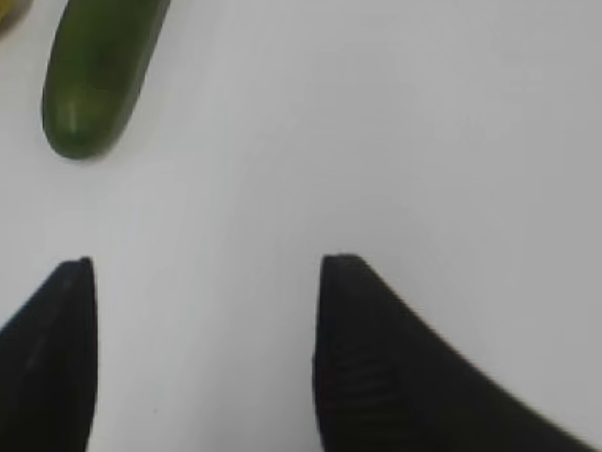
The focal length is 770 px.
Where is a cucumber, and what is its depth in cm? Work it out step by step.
Pixel: (112, 16)
Endpoints: (64, 14), (153, 43)
Span in the image = √((153 − 64)² + (43 − 14)²) = 94 px
Real span ≈ 5.1 cm
Distance = focal length × real span ÷ span in the image = 770 × 5.1 ÷ 94 = 41.8 cm
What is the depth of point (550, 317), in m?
0.35
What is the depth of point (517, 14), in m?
0.45
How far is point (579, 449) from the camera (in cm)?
7.2
